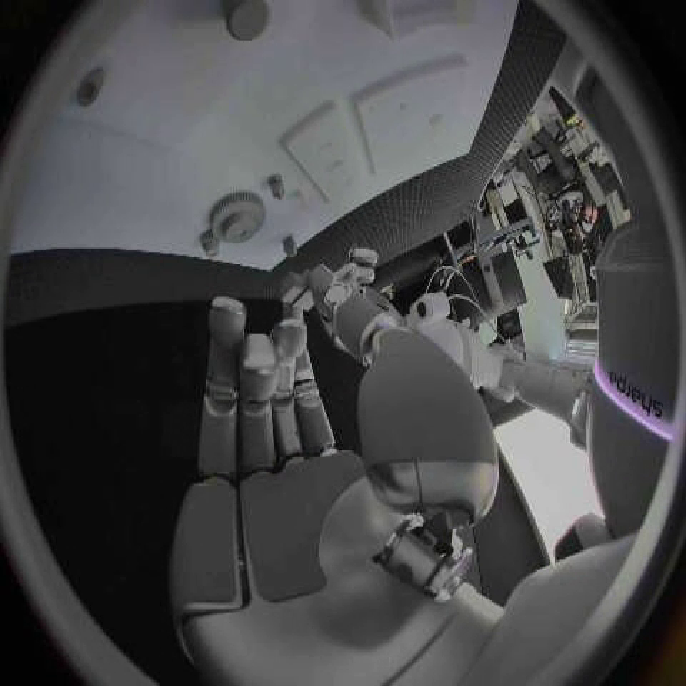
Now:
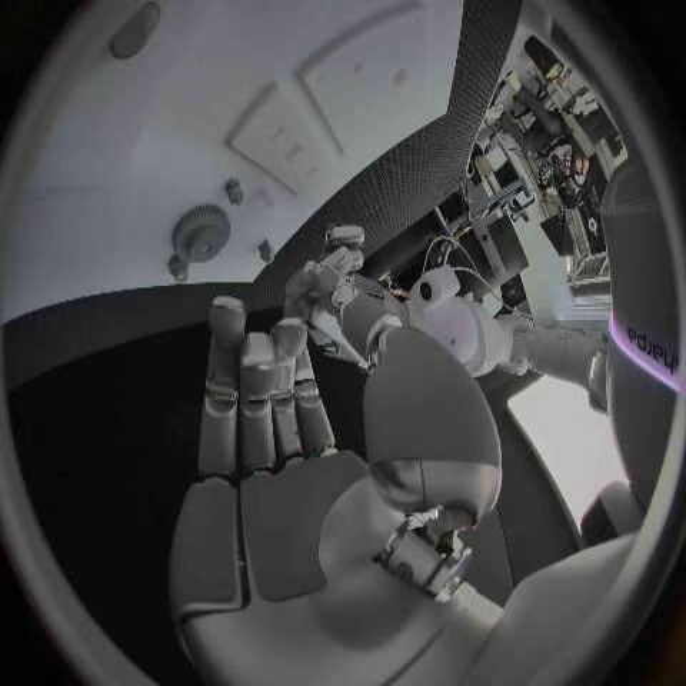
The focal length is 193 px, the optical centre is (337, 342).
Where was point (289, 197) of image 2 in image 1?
[320, 202]
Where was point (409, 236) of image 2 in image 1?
[415, 254]
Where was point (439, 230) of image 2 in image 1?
[445, 255]
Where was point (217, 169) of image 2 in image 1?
[266, 164]
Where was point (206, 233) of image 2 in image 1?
[243, 218]
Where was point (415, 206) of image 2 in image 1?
[426, 228]
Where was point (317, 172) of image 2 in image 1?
[349, 185]
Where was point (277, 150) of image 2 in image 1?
[321, 160]
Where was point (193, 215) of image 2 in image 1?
[235, 198]
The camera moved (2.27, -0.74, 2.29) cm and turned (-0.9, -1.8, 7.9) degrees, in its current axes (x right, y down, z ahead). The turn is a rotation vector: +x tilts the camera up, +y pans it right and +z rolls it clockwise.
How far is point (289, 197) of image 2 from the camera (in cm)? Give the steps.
In image 1: (320, 202)
Lens distortion: too large to triangulate
Depth: about 20.3 cm
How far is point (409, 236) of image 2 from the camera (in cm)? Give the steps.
In image 1: (415, 254)
Lens distortion: too large to triangulate
Depth: about 115.1 cm
